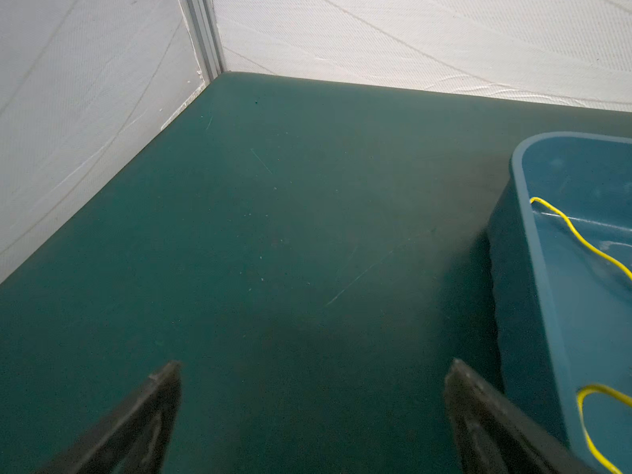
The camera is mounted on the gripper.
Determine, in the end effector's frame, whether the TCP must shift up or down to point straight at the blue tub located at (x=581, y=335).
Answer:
It's down in the gripper's frame.
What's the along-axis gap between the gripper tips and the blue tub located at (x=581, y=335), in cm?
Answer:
5.5 centimeters in the pointing direction.
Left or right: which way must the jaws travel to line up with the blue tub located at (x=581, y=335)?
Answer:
I'd say right.
